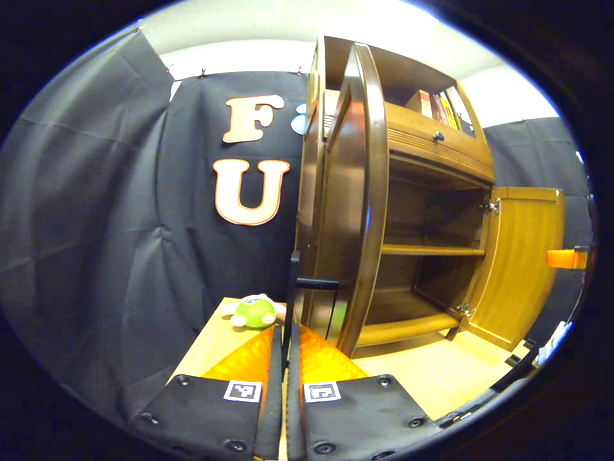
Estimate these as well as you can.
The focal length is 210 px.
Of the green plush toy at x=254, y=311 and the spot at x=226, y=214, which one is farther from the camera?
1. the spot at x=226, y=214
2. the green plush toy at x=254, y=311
1
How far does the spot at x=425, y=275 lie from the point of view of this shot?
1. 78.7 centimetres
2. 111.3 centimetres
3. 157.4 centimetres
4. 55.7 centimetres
1
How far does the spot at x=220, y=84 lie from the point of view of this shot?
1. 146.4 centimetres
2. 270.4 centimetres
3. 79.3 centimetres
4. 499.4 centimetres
3
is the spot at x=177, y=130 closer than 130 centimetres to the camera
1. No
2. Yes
2
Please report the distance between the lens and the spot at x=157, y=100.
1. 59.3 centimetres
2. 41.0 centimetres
1
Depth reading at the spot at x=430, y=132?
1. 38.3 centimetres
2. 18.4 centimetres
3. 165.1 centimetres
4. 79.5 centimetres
1
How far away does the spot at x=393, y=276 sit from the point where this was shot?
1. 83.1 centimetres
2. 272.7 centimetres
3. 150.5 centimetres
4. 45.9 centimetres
1
